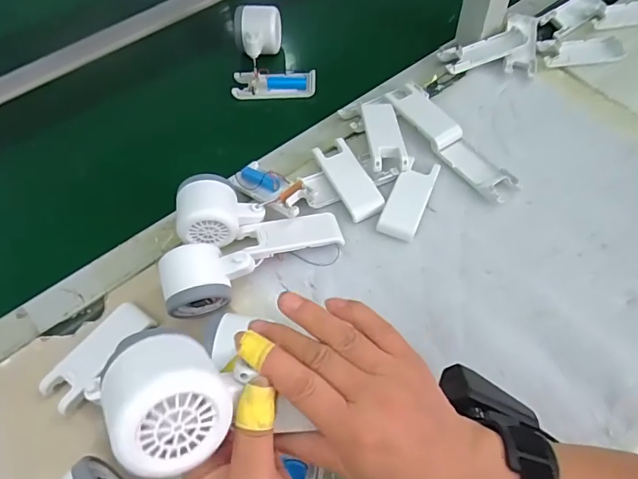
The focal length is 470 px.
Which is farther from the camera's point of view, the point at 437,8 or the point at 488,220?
the point at 437,8

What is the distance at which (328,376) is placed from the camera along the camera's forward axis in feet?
0.85

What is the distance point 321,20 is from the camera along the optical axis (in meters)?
0.85

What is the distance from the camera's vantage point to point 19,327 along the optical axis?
44.8 centimetres

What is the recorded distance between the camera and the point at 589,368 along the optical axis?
40.3cm

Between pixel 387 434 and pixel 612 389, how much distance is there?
25.6 centimetres

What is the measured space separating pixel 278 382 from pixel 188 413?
0.05m

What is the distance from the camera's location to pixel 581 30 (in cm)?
59.8

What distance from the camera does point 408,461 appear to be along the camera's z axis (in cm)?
24.8

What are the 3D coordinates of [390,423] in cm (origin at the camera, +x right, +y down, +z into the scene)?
(3.8, 9.8, 24.9)

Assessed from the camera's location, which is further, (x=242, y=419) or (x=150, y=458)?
(x=242, y=419)

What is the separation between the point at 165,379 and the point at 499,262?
0.34 meters

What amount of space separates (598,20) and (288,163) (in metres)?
0.43

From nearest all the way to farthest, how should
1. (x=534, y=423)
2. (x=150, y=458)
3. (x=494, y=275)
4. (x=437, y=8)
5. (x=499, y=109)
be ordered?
(x=150, y=458) < (x=534, y=423) < (x=494, y=275) < (x=499, y=109) < (x=437, y=8)

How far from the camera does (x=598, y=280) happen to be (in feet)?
1.44

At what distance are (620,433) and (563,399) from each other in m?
0.05

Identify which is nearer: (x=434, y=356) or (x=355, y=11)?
(x=434, y=356)

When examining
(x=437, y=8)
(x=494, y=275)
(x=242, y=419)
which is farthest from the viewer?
(x=437, y=8)

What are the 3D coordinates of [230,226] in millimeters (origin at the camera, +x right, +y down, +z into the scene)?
(-85, -13, 448)

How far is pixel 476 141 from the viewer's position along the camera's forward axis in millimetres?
530

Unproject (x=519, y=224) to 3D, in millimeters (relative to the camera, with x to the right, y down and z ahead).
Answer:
(201, -15, 471)

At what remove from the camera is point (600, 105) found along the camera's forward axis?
52.3cm

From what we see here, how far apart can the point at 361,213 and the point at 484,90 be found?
233mm
